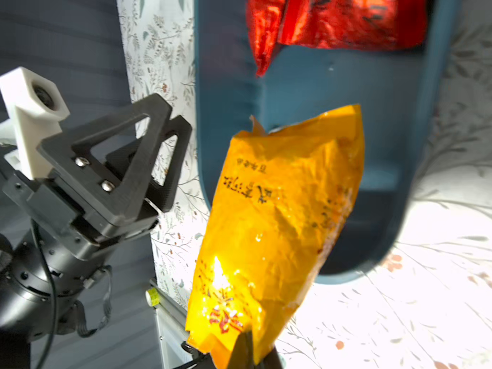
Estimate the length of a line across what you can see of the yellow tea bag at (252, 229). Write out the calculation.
Real size ≈ 4.7 cm
Endpoints: (209, 218), (329, 251)
Size in the image = sqrt((329 - 209)^2 + (251 - 218)^2) = 124 px
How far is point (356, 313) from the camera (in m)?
0.198
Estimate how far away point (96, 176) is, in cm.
14.7
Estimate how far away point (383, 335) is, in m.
0.184
